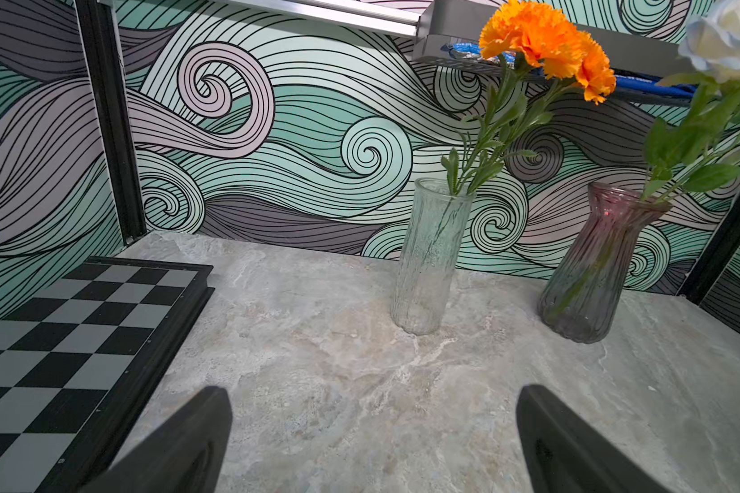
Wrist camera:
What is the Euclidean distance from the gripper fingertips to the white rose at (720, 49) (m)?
It's 0.360 m.
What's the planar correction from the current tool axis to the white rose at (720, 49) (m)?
Move 0.275 m to the right and 0.100 m up.
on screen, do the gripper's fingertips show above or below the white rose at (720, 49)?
The gripper's fingertips appear below the white rose at (720, 49) in the photo.
